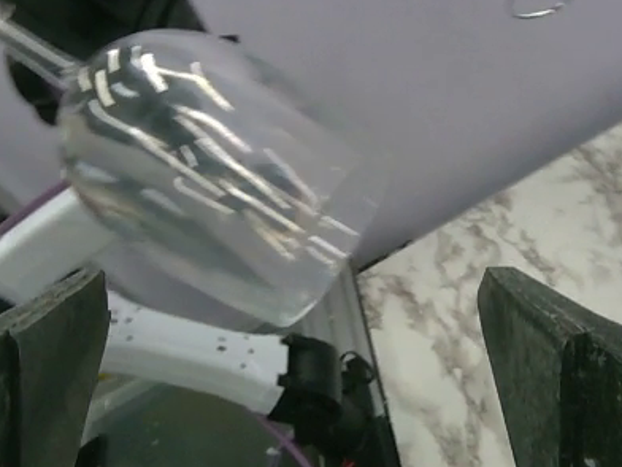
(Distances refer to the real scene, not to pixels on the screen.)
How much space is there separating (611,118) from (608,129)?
0.131 feet

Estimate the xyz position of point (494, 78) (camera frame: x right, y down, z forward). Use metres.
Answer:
(0.233, -0.197, 0.778)

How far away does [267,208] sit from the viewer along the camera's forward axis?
16.1cm

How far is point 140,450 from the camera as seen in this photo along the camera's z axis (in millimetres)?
910

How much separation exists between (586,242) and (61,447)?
676mm

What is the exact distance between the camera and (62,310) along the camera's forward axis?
121 mm

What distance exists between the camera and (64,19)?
0.269 meters

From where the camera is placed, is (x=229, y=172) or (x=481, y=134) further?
(x=481, y=134)

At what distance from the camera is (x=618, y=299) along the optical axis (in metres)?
0.627

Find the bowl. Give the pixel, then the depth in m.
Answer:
(210,170), 0.162 m

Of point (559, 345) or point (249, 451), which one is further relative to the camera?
point (249, 451)

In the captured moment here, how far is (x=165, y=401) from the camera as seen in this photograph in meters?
0.950

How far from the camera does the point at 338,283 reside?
2.951 ft

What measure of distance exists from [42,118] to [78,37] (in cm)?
18.6

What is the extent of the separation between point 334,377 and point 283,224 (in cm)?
49.2

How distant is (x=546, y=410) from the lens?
10.8cm

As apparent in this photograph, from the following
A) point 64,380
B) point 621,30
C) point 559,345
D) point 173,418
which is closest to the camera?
point 559,345

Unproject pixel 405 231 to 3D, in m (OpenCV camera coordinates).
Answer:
(0.137, -0.004, 0.908)
